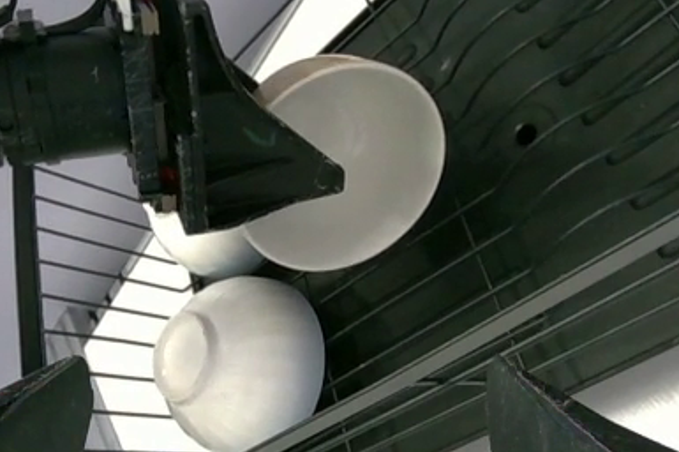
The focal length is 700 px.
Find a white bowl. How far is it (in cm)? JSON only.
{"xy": [238, 355], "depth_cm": 39.4}
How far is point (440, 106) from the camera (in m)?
0.443
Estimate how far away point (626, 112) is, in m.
0.359
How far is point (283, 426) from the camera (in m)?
0.410
